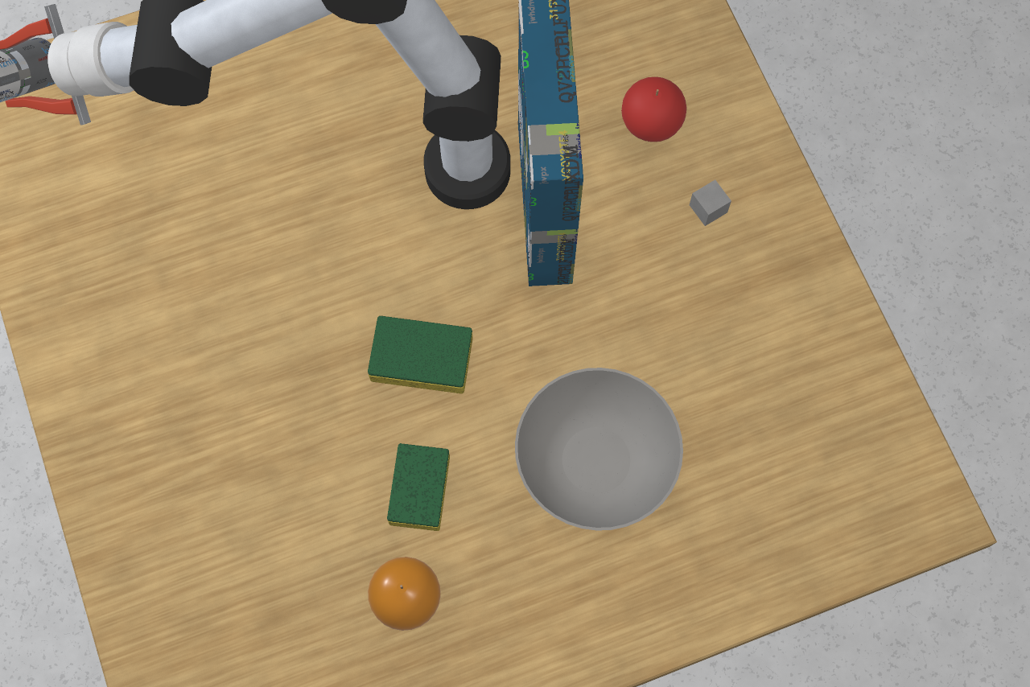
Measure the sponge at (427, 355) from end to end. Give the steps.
True size ~ 10.8 cm
Edges: (372, 348), (469, 361)
Apparent size = sqrt((469 - 372)**2 + (361 - 348)**2) = 98 px
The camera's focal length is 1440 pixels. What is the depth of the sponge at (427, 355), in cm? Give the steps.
Depth = focal length * true size / apparent size = 1440 * 10.8 / 98 = 158.7 cm
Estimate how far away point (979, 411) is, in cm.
235.2
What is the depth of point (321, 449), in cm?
158.4
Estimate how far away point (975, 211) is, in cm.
247.0
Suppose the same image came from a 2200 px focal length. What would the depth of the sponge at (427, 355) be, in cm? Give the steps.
Depth = focal length * true size / apparent size = 2200 * 10.8 / 98 = 242.4 cm
